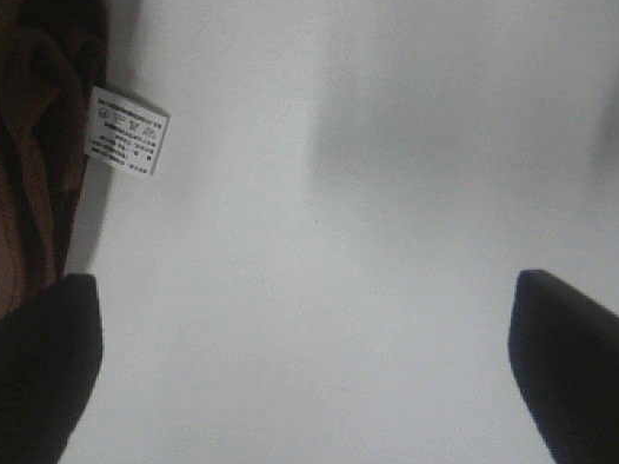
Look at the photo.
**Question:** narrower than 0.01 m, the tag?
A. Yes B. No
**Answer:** B. No

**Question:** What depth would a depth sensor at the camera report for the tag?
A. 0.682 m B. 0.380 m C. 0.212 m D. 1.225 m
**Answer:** C. 0.212 m

